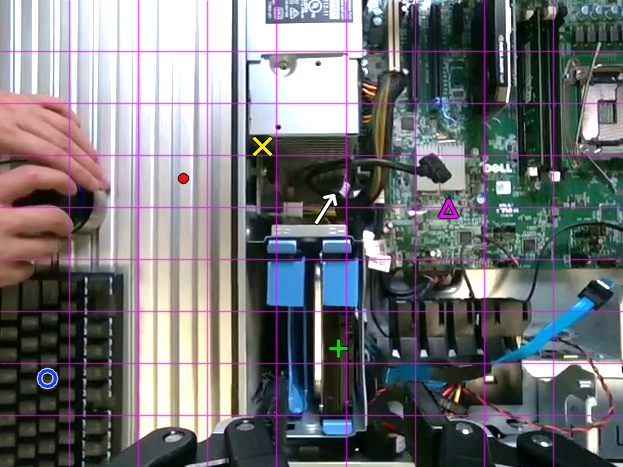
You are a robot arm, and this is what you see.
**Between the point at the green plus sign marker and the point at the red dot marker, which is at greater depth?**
The point at the red dot marker

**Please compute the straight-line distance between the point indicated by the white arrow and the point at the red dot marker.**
0.154 m

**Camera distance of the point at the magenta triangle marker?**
0.372 m

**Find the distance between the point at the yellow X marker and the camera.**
0.253 m

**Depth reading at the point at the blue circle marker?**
0.359 m

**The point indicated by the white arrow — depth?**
0.366 m

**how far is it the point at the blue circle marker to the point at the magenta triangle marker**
0.398 m

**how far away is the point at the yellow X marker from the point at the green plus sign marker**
0.132 m

